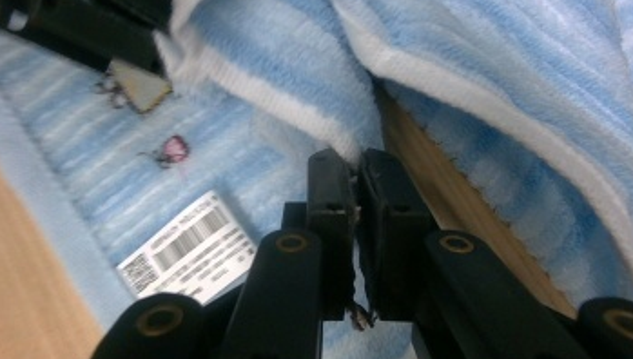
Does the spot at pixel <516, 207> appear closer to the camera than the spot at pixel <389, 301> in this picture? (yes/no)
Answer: no
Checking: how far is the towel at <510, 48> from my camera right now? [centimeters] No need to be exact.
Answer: around 10 cm
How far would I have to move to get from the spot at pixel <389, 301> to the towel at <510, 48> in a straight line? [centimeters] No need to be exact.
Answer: around 7 cm
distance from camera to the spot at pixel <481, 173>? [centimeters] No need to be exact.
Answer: around 11 cm
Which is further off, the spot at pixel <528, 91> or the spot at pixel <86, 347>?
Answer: the spot at pixel <86, 347>
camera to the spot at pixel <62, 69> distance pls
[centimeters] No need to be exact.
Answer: around 13 cm
